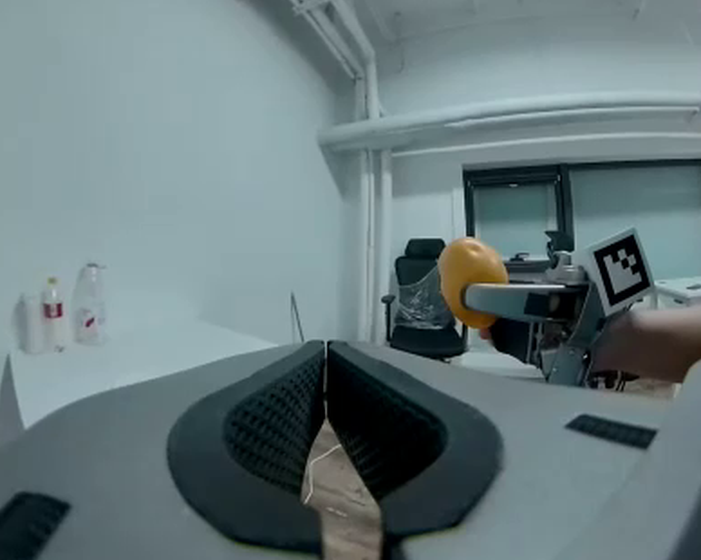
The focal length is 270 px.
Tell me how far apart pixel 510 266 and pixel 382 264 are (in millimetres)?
1270

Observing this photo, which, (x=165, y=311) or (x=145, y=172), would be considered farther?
(x=165, y=311)

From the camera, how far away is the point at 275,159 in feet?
5.83

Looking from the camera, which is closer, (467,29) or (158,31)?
(158,31)

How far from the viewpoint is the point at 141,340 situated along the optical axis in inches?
38.16

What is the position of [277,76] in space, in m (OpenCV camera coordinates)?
(-0.555, -1.545, 1.648)

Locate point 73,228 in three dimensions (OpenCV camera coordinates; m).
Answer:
(-1.043, -0.124, 0.726)

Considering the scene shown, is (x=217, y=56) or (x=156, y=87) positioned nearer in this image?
(x=156, y=87)

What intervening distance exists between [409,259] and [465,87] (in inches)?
68.21

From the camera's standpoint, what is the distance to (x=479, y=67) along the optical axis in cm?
196.1

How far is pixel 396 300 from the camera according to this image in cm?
260.3

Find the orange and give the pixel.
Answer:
(467, 277)

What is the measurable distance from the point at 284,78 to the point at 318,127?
0.61 m

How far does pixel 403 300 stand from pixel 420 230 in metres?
0.69

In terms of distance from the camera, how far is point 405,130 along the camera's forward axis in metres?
1.99

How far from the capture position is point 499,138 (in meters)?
2.19

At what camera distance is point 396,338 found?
2277mm

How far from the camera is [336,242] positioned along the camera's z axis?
9.132ft
